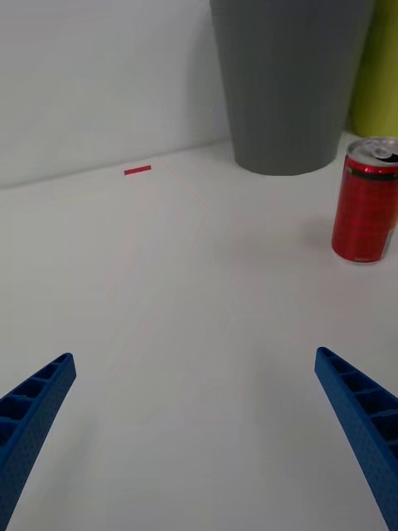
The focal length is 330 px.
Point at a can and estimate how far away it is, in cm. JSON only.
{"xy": [365, 204], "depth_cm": 26.6}
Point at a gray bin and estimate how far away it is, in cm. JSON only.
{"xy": [287, 83], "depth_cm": 37.4}
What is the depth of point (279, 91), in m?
0.38
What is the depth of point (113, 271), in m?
0.34
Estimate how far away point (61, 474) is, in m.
0.19
